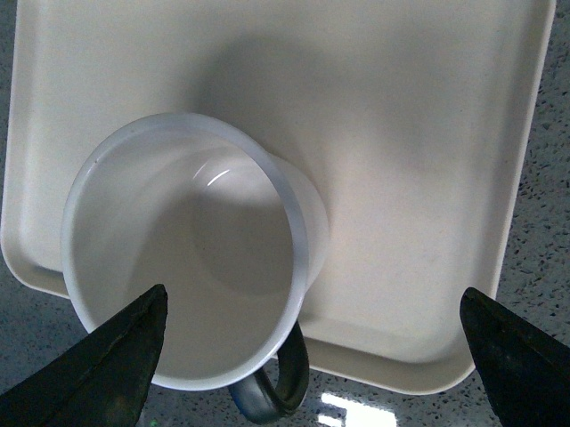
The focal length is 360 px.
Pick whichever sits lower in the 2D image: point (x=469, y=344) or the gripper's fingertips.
point (x=469, y=344)
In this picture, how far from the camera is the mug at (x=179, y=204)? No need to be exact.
8 inches
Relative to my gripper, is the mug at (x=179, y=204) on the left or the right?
left
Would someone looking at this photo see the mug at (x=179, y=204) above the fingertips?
yes
